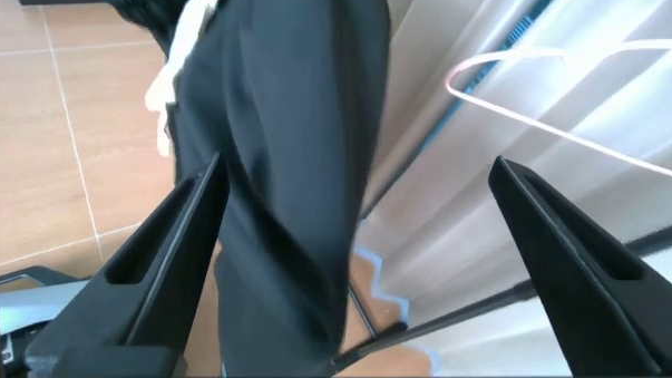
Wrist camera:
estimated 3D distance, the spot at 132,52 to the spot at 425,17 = 1.28 m
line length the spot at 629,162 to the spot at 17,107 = 1.67 m
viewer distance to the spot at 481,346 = 1.01 m
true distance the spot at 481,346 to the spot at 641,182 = 0.64 m
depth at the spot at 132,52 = 1.48 m
